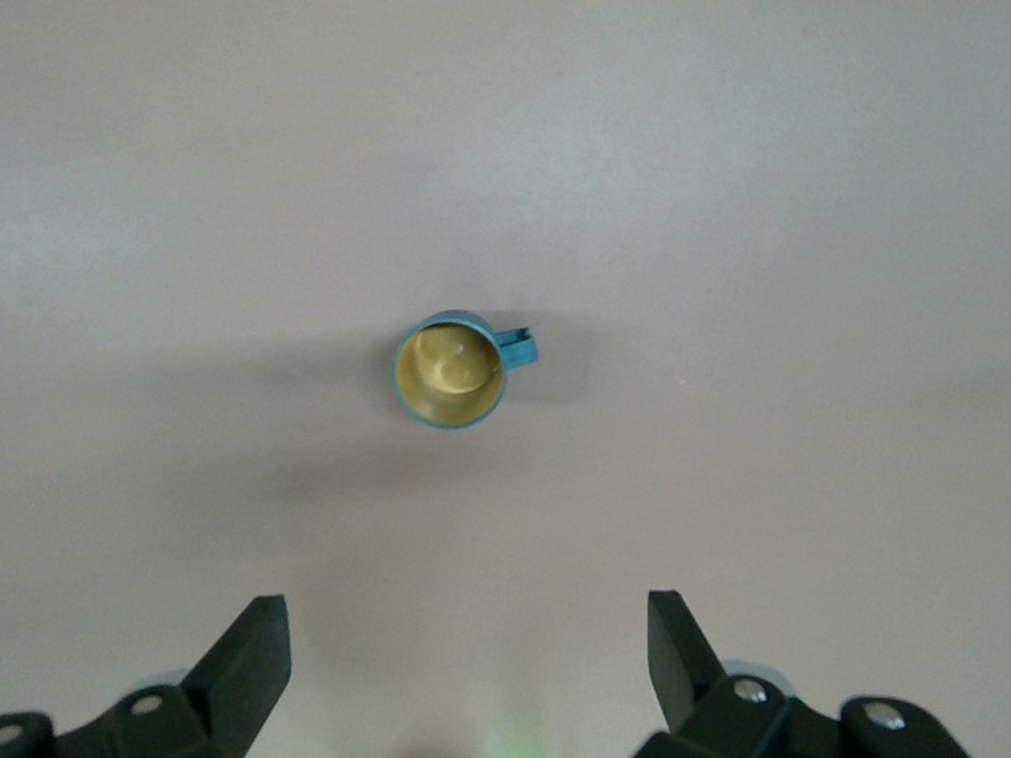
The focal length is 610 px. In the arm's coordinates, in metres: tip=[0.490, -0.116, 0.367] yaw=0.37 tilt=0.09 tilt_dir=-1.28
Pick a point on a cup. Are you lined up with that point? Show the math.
Cup: at (454, 362)
Where the gripper would land: (495, 366)
Offset right in the picture ≈ -0.036 m
Offset up in the picture ≈ 0.002 m
Picture right, in the arm's axes = (cos(yaw), sin(yaw)) = (cos(0.37), sin(0.37)) = (0.932, 0.362)
Picture up, in the arm's axes = (-sin(yaw), cos(yaw)) = (-0.362, 0.932)
Move = offset right × picture right + offset up × picture up = -0.036 × (0.932, 0.362) + 0.002 × (-0.362, 0.932) = (-0.034, -0.011) m
Goal = tip + move = (0.490, -0.116) + (-0.034, -0.011) = (0.456, -0.127) m
Distance to move = √((-0.034)² + (-0.011)²) = 0.036 m
Lined up (within 0.02 m)? 0.036 ≥ 0.02, so no
